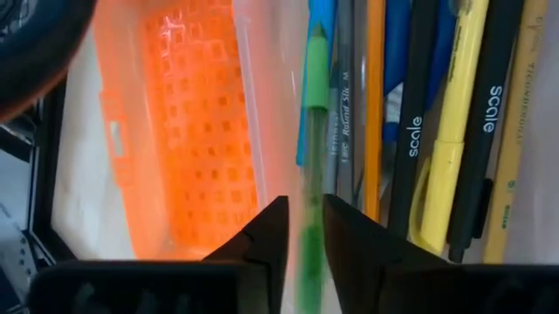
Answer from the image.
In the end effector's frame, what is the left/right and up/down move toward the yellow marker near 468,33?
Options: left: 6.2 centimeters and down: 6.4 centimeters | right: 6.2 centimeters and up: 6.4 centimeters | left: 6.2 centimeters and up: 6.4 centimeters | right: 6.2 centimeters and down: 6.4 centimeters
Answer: right: 6.2 centimeters and up: 6.4 centimeters
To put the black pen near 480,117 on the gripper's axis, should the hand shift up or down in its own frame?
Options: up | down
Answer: up
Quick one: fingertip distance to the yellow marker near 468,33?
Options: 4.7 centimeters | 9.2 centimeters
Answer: 9.2 centimeters
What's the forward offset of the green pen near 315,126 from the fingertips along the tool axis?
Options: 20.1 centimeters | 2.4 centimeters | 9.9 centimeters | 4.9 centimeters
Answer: 4.9 centimeters
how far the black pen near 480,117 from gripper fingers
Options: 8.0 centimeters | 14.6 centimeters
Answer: 8.0 centimeters
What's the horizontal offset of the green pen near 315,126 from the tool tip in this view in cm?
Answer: right: 0.8 centimeters
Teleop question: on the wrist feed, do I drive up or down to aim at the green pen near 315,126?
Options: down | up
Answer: up
